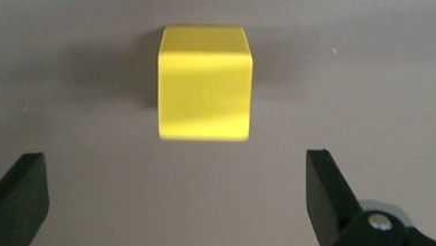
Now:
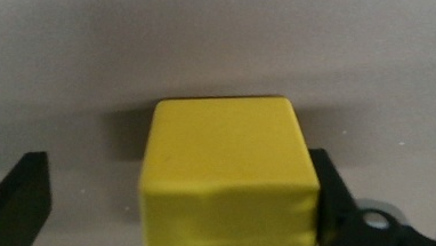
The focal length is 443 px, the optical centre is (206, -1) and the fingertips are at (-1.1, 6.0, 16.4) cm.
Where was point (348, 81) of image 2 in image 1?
[281, 18]
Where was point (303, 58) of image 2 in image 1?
[252, 3]
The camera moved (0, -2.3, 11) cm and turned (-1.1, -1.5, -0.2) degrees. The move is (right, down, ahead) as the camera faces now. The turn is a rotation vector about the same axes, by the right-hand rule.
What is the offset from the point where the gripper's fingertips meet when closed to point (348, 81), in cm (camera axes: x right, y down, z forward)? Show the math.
Same point in image 1: (281, 18)
Lens distortion: small
Without the rotation = (281, 18) rotated by (1.1, 1.5, 0.2) degrees = (293, 10)
Shift in y = 10 - 81 = -71 px
Pixels from centre = 10 - (-1) = 11 px
Depth = (focal length * move down - pixels from centre * move ahead) / shift = (443 * (-2.3) - 11 * 11) / (-71) = (-1018.9 - 121) / (-71) = -1139.9 / (-71) = 16.1 cm
Right of the camera = (x - centre x) * depth / focal length = (348 - 206) * 16.1 / 443 = 5.2 cm
Down from the camera = (y - centre y) * depth / focal length = (81 - (-1)) * 16.1 / 443 = 3.0 cm
Offset = (right, down, depth) - fingertips = (5.2, 3.0, 16.1) - (-1.1, 6.0, 16.4) = (6.3, -3.0, -0.3) cm
Between the fingers? no
